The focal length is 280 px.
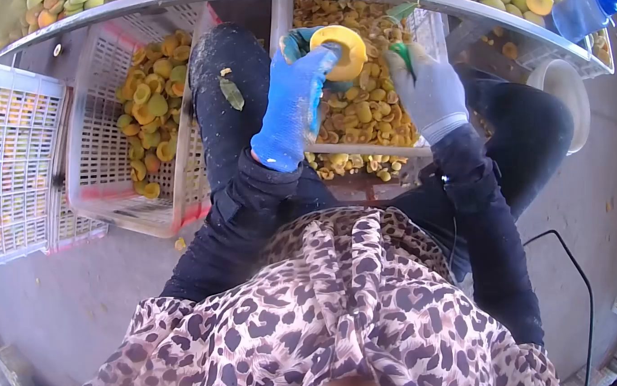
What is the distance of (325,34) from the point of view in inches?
9.96

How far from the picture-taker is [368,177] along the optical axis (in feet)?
2.552

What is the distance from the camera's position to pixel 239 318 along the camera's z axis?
0.180 metres

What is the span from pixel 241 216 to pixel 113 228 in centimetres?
82.8

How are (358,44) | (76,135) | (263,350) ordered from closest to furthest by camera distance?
(263,350), (358,44), (76,135)

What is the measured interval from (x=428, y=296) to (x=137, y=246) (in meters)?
0.912

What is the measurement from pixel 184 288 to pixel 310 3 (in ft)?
2.515

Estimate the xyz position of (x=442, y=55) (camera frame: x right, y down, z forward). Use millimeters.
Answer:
(269, -256, 448)

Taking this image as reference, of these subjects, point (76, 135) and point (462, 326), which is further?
point (76, 135)

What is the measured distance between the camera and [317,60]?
24.3cm

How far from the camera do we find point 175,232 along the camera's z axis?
48.8 centimetres

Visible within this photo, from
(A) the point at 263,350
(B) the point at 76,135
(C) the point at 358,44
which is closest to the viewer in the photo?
(A) the point at 263,350

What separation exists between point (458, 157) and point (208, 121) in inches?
12.74

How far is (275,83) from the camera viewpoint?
0.260 m

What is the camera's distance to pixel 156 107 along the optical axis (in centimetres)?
63.2

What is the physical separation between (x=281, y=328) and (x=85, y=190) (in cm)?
68.0

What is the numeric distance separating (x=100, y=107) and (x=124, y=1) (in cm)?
37.5

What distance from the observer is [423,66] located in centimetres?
24.9

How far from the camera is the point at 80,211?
1.609 ft

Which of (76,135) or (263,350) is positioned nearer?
(263,350)

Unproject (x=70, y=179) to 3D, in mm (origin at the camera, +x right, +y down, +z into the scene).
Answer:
(-570, -12, 487)

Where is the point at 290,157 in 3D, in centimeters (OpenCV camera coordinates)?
(-1.7, -3.5, 26.8)
